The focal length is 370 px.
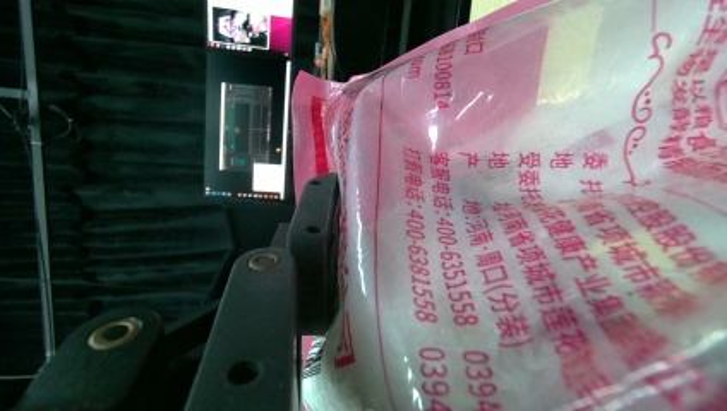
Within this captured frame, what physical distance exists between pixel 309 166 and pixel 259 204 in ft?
5.561

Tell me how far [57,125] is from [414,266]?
2432mm

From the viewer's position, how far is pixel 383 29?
1072 mm

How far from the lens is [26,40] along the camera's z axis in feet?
5.785

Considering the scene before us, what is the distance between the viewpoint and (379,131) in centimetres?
9.5

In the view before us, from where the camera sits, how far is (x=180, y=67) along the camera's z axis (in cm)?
185.1

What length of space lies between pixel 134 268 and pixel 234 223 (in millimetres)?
654

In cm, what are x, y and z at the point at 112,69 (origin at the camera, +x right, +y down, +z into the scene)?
(-125.5, -68.3, 184.2)

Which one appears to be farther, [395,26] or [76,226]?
[76,226]

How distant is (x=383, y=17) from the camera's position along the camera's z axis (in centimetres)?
105.8

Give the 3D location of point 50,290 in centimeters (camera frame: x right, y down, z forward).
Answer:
(-176.3, 47.5, 207.8)

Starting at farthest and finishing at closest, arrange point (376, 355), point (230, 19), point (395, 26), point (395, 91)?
1. point (230, 19)
2. point (395, 26)
3. point (395, 91)
4. point (376, 355)

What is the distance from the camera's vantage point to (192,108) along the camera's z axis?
1892 millimetres

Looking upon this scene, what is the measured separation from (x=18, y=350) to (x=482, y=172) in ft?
9.962

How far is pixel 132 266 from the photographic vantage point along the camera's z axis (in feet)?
6.719

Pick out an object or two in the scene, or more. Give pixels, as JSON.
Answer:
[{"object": "bag", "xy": [530, 213]}]

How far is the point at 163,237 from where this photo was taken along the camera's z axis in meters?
2.018

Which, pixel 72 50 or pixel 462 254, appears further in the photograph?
pixel 72 50
